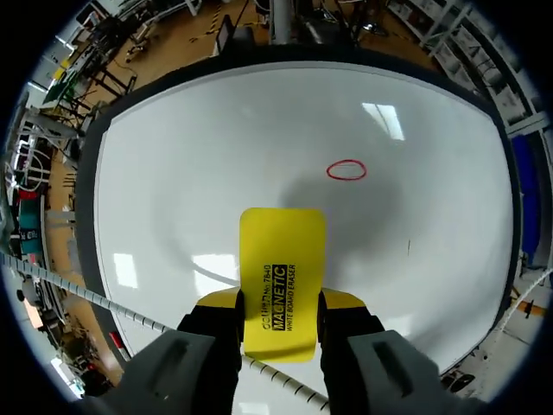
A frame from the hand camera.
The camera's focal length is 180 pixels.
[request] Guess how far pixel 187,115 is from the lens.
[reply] 18.0 centimetres or so.
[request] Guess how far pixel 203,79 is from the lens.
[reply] 18.2 centimetres or so.
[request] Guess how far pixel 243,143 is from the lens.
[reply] 17.6 centimetres or so.
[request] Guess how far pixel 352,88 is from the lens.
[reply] 17.4 centimetres or so.
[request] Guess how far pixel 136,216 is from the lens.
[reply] 17.9 centimetres or so.
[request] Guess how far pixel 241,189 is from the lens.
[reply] 17.4 centimetres or so.
